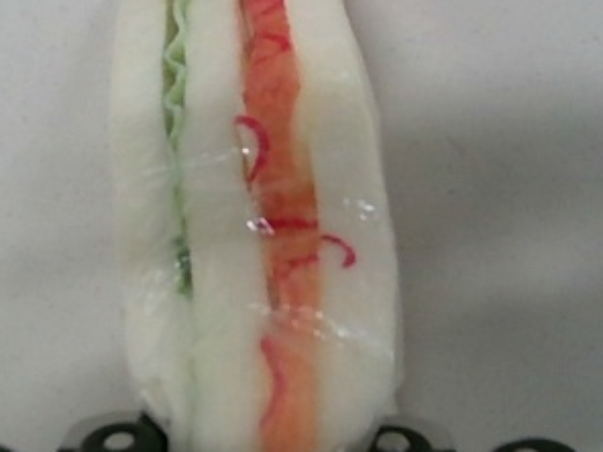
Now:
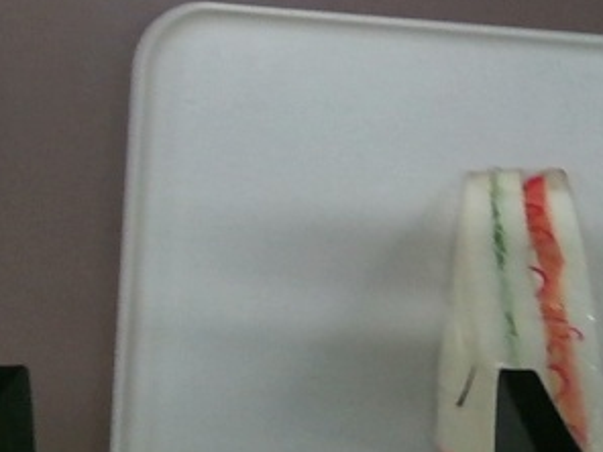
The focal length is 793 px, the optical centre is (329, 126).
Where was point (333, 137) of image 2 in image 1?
out of view
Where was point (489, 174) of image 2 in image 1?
out of view
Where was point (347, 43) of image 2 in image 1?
out of view
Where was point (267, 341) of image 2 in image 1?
out of view
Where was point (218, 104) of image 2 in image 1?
out of view
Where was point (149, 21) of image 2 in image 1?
out of view
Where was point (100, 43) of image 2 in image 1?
out of view
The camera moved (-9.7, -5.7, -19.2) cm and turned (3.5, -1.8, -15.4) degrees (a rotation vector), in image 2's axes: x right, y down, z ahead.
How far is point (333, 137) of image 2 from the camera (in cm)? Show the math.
Same point in image 1: out of view, so can't triangulate
Depth by eye ≈ 38.2 cm
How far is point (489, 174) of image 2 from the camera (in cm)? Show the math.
Same point in image 1: out of view, so can't triangulate
Depth by eye ≈ 38.0 cm
